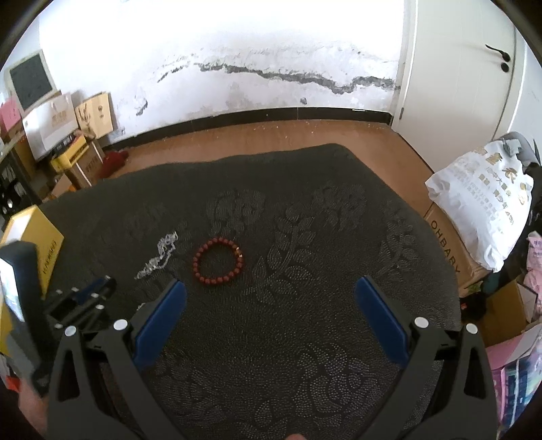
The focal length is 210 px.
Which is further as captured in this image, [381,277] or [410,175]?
[410,175]

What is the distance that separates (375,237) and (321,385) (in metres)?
0.202

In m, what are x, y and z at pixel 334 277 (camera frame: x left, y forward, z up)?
(-0.073, 0.233, -0.065)

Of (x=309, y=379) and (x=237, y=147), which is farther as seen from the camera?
(x=237, y=147)

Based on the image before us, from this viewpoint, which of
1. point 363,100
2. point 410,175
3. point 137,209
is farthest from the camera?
point 363,100

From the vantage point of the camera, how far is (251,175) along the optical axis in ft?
1.162

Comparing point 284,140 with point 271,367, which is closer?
point 271,367

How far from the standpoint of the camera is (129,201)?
1.093 feet

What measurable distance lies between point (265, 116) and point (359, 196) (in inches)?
52.58

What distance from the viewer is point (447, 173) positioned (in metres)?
0.495

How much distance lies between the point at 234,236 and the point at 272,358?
0.535ft

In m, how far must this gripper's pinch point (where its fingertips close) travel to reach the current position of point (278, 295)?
0.105

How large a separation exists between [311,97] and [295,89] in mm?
134

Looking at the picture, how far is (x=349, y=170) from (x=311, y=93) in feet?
4.155

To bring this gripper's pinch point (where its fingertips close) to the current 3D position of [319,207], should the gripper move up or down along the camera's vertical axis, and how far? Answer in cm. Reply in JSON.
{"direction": "up", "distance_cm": 5.7}

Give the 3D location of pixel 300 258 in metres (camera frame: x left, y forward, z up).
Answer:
(-0.034, 0.251, -0.045)

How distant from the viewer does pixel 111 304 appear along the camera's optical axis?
210mm

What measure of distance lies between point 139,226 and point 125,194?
4.66 inches

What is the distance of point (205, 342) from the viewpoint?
19.0 centimetres

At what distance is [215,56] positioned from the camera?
1.013 metres

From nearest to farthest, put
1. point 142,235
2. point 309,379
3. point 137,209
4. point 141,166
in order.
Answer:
point 309,379, point 142,235, point 137,209, point 141,166

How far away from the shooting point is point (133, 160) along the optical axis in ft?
4.205

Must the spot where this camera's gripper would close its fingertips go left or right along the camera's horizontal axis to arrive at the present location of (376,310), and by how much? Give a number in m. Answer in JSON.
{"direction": "right", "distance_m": 0.047}

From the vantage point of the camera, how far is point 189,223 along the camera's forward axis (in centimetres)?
29.2

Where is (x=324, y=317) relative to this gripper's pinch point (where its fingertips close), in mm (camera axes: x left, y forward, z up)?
(-55, 75, -68)

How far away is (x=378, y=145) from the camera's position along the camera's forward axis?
1239 mm

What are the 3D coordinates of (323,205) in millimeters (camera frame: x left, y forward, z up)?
(-76, 305, 25)
